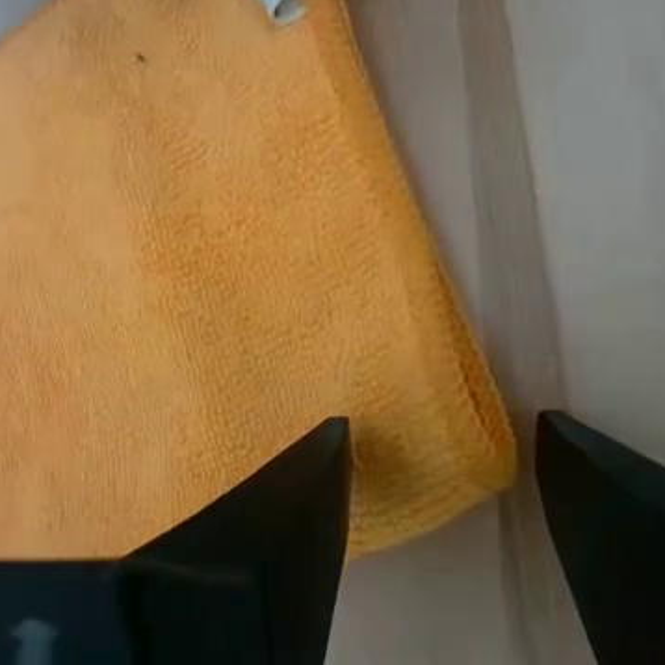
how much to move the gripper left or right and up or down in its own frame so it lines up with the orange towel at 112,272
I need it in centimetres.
7.6 centimetres to the left and 2.1 centimetres up
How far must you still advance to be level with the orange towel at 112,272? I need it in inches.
1.8 inches
